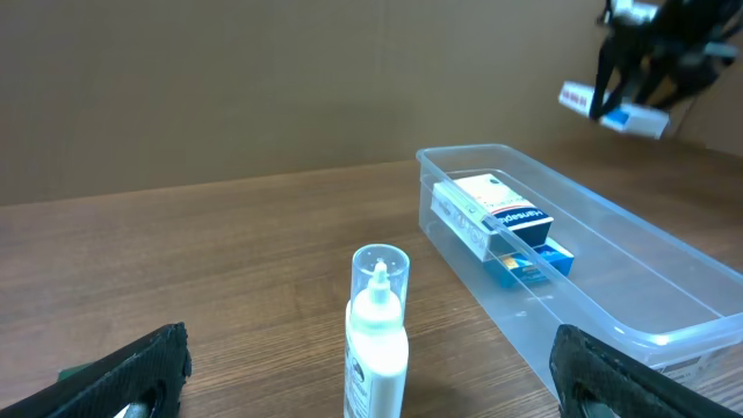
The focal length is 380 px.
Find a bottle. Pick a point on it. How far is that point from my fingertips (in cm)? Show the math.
Where the fingertips would meet: at (369, 343), depth ≈ 9.5 cm
Bottle: at (380, 265), depth ≈ 19.0 cm
Ahead = object depth - fingertip depth = 19.0 - 9.5 = 9.5 cm
Right of the fingertips ≈ 0.5 cm
Down from the fingertips ≈ -0.6 cm
Total distance = √(ahead² + right² + down²) = √(9.5² + 0.5² + (-0.6)²) = 9.5 cm
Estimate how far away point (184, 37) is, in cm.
47.8
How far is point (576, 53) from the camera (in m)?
0.703
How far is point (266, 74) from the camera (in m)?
0.535
